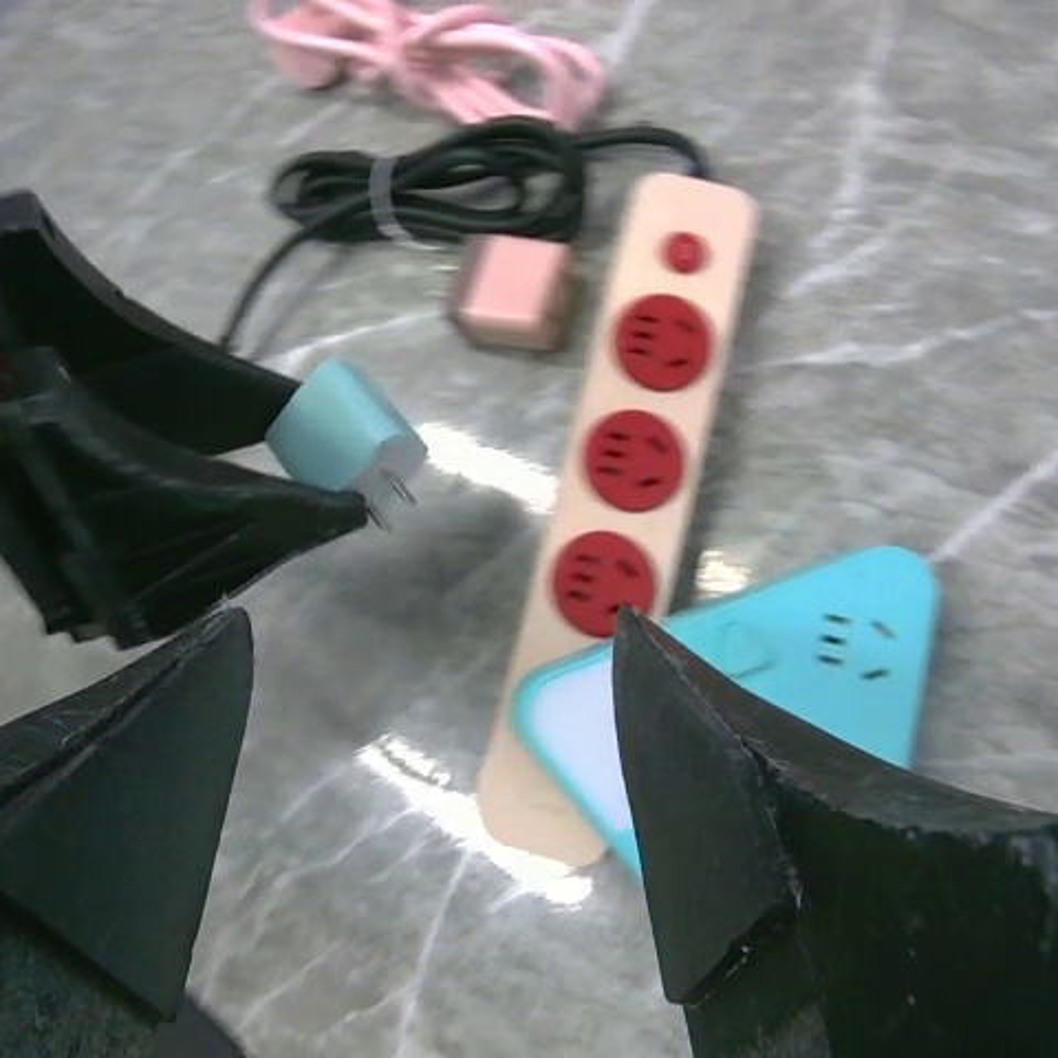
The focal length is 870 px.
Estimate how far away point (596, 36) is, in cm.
39.9
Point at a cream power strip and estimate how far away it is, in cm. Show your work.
Location: (657, 358)
Edge pixels: (533, 851), (704, 180)
Size in pixels = √((704 - 533)² + (851 - 180)²) = 692 px
Actual size ≈ 24.7 cm
Depth = focal length × actual size / size in pixels = 870 × 24.7 / 692 = 31.1 cm
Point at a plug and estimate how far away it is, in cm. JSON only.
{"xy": [336, 439], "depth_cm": 27.0}
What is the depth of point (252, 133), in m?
0.47
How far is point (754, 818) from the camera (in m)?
0.07
